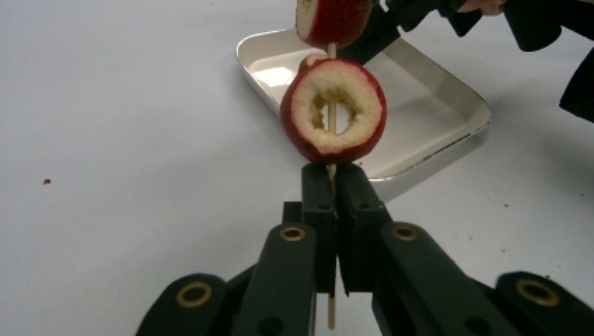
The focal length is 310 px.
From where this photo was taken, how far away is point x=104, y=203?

approximately 14.5 cm

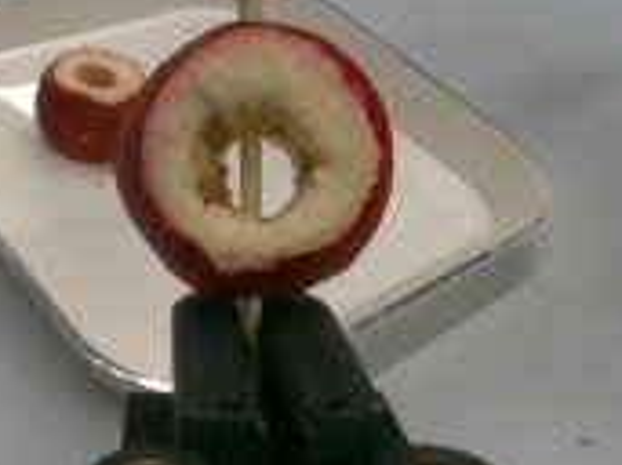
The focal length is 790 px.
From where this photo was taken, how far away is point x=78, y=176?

approximately 20.4 cm

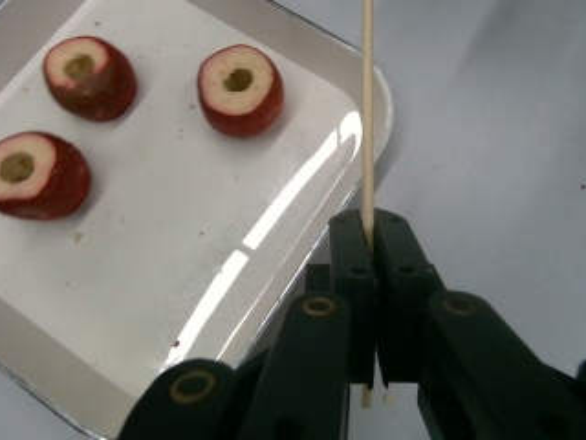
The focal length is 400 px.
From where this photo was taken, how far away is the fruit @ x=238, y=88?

approximately 13.9 cm

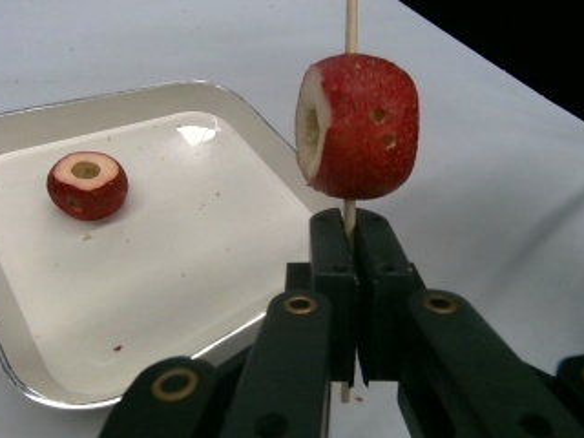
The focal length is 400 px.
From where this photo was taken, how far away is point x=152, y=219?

approximately 18.9 cm

